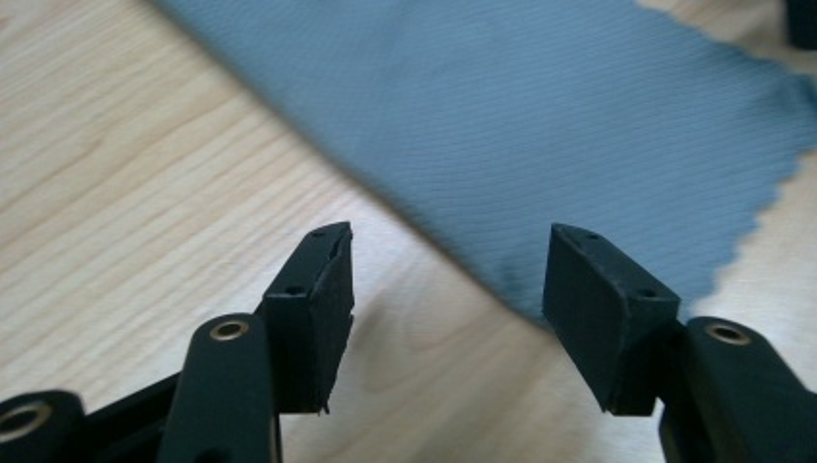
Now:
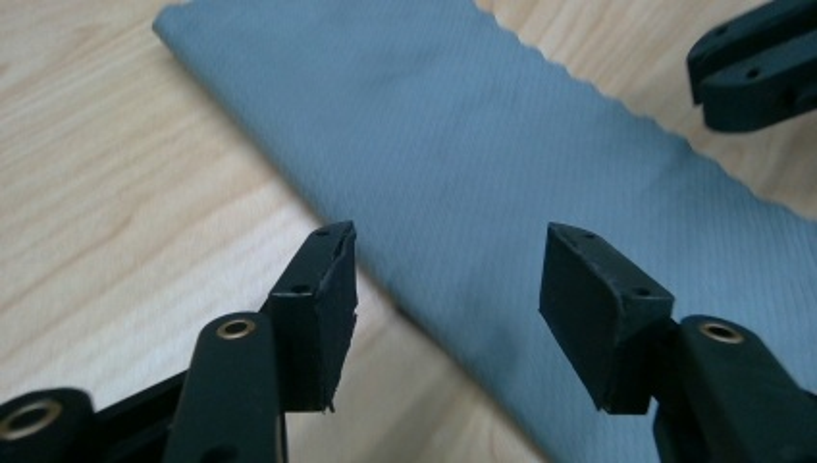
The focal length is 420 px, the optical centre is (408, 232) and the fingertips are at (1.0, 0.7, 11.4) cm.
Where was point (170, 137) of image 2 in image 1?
[143, 69]
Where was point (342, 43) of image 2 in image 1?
out of view
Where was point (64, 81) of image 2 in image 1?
[55, 28]
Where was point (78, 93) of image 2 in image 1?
[65, 37]
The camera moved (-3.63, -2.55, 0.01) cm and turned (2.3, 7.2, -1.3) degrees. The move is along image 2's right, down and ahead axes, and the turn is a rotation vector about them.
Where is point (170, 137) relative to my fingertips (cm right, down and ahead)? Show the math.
In image 1: (143, 69)
Lens distortion: small
Corrected for the turn = (143, 69) rotated by (-2.3, -7.2, 1.3) degrees = (72, 67)
Parallax in x = 72 − 170 = -98 px
Pixels from centre = 72 − 408 = -336 px
Depth = (focal length × move right − pixels from centre × move ahead) / parallax = (420 × (-3.63) − (-336) × 0.01) / (-98) = (-1524.6 − (-3.36)) / (-98) = -1521.24 / (-98) = 15.5 cm
Right of the camera = (x − centre x) × depth / focal length = (170 − 408) × 15.5 / 420 = -8.8 cm
Down from the camera = (y − centre y) × depth / focal length = (137 − 232) × 15.5 / 420 = -3.5 cm
Offset = (right, down, depth) − fingertips = (-8.8, -3.5, 15.5) − (1.0, 0.7, 11.4) = (-9.8, -4.2, 4.1) cm
Would the fingertips close on that exact spot? no
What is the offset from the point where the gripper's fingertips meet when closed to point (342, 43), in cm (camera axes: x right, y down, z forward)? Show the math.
In image 1: out of view, so can't triangulate
Depth by eye ≈ 17.5 cm
Right of the camera = (x − centre x) × depth / focal length = (342 − 408) × 17.5 / 420 = -2.8 cm
Down from the camera = (y − centre y) × depth / focal length = (43 − 232) × 17.5 / 420 = -7.9 cm
Offset = (right, down, depth) − fingertips = (-2.8, -7.9, 17.5) − (1.0, 0.7, 11.4) = (-3.8, -8.6, 6.1) cm
Would the fingertips close on that exact spot? no
